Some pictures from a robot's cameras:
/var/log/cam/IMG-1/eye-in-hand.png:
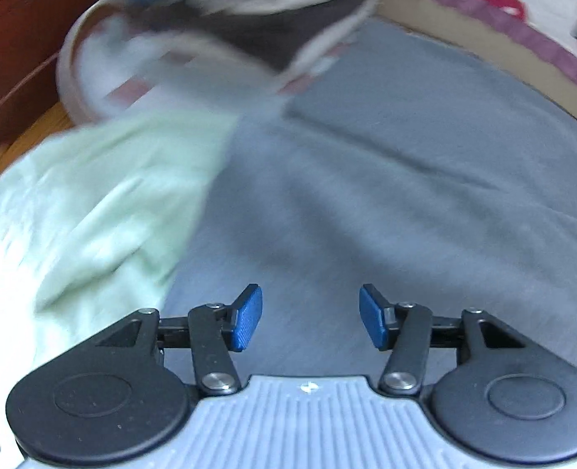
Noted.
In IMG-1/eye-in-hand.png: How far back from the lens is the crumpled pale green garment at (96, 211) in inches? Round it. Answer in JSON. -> {"estimate_in": 9}
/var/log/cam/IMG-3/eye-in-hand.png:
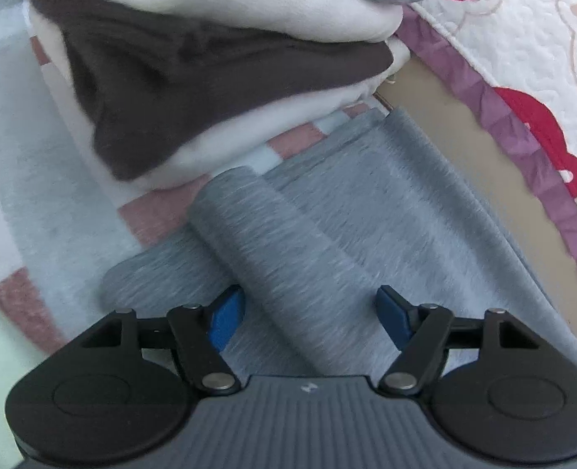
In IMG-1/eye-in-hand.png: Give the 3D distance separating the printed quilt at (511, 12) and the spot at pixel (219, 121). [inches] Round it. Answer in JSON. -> {"estimate_in": 22}
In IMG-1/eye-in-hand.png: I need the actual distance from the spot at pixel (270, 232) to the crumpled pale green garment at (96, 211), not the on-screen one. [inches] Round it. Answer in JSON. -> {"estimate_in": 6}
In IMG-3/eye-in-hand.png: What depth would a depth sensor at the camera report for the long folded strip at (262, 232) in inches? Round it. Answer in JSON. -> {"estimate_in": 6}
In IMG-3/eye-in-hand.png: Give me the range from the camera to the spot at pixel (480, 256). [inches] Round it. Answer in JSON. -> {"estimate_in": 9}
